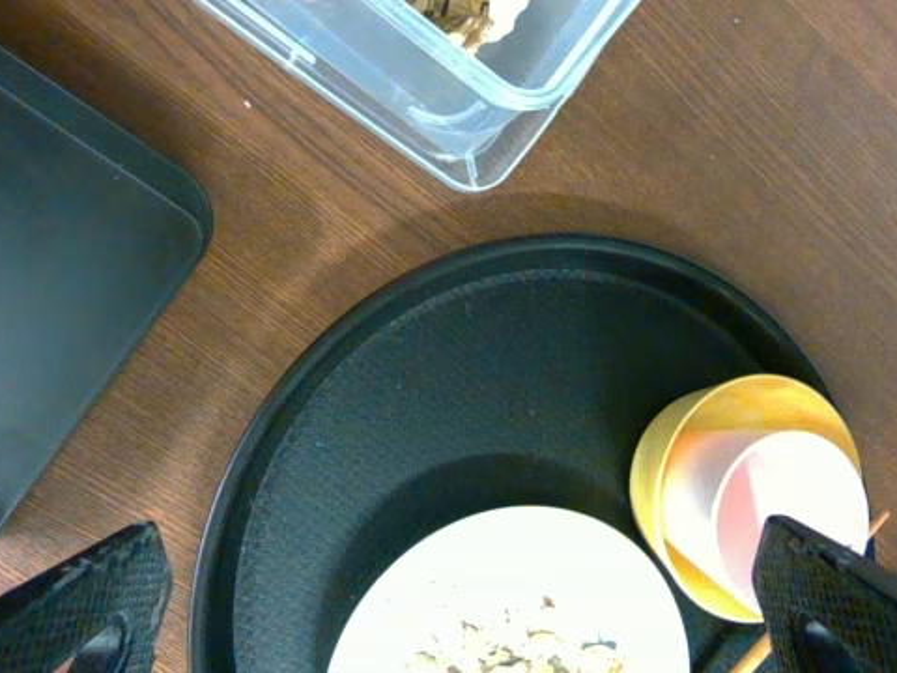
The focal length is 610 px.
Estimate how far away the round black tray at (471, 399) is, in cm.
30.6
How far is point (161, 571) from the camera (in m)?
0.10
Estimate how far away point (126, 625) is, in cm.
8.4
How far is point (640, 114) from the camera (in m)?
0.34
